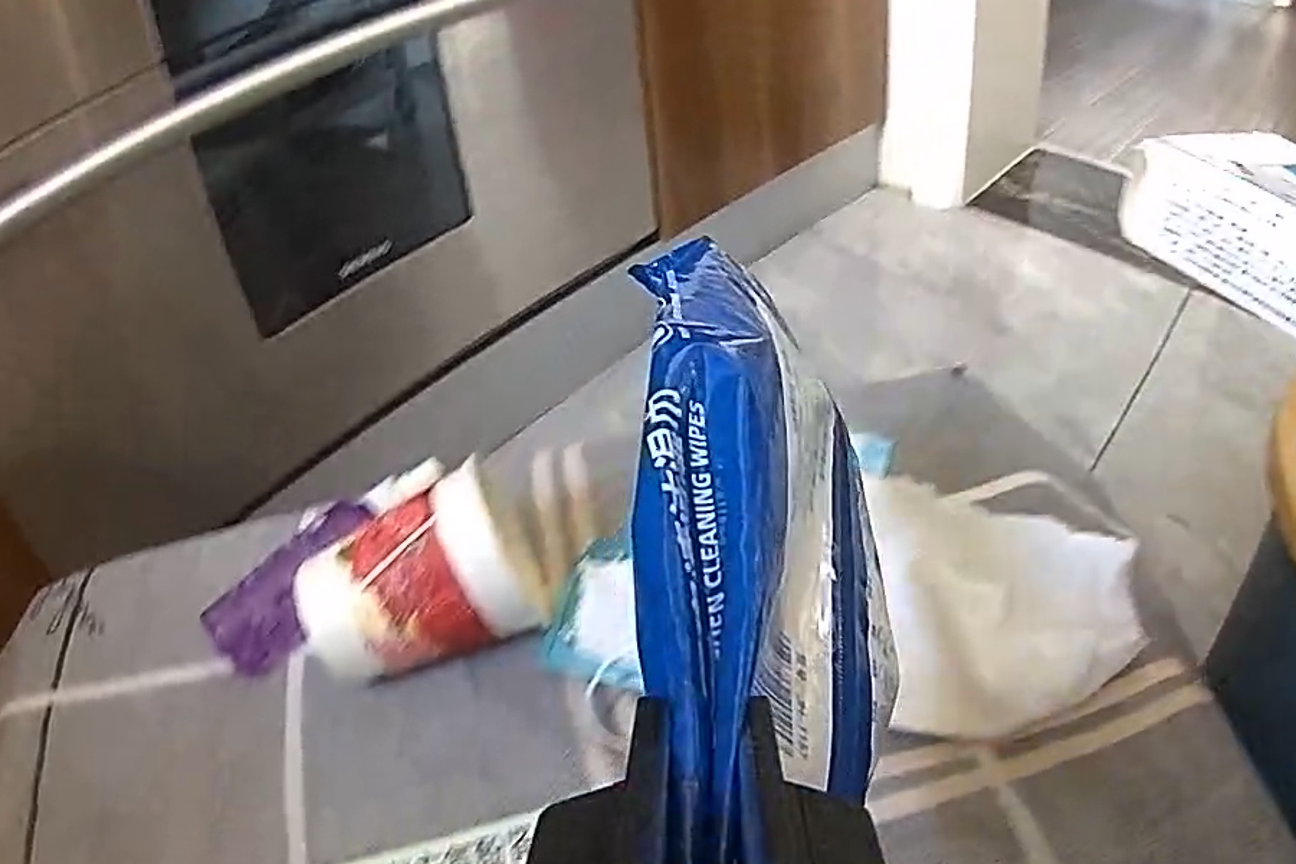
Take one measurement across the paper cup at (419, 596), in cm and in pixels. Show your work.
Actual size ≈ 5.7 cm
Edge pixels: (374, 517), (453, 656)
Size in the image = √((453 - 374)² + (656 - 517)²) = 160 px
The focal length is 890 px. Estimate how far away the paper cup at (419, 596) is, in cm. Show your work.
Distance = focal length × actual size / size in the image = 890 × 5.7 / 160 = 31.7 cm
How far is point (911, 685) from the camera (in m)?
0.296
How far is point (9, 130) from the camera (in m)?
0.332
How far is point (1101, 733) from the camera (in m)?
0.289
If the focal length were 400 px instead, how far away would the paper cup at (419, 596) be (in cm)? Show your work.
Distance = focal length × actual size / size in the image = 400 × 5.7 / 160 = 14.2 cm
